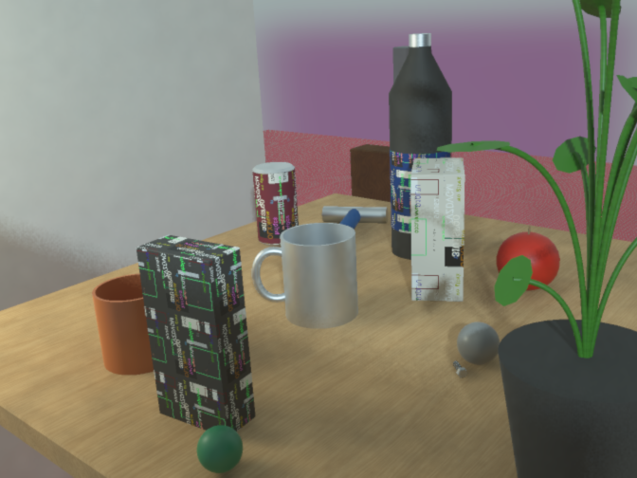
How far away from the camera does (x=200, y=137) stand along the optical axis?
4.429 ft

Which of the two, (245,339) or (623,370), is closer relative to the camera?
(623,370)

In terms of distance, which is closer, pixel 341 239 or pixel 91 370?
pixel 91 370

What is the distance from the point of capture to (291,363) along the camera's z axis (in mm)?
716

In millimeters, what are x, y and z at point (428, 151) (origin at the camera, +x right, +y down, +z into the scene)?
(151, -120, 935)

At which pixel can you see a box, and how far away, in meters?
[197,331], 0.575 meters

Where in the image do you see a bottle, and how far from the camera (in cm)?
(415, 130), 92.8 cm

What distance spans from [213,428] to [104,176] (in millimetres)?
763

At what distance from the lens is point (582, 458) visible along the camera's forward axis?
446 mm

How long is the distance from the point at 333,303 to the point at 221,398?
231 millimetres

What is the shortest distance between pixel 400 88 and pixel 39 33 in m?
0.576

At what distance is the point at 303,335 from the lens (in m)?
0.777

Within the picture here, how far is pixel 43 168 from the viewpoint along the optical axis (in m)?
1.117

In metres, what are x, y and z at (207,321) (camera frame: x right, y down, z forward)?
(-0.091, 0.068, 0.565)

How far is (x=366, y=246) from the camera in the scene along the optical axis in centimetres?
105.7

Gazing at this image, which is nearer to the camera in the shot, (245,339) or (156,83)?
(245,339)

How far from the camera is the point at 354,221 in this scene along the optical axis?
111.7 centimetres

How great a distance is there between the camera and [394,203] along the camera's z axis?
985mm

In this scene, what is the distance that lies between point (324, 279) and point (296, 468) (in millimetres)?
263

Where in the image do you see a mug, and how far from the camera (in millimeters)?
(122, 325), 694 millimeters

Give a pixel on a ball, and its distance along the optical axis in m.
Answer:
(219, 449), 0.534 m
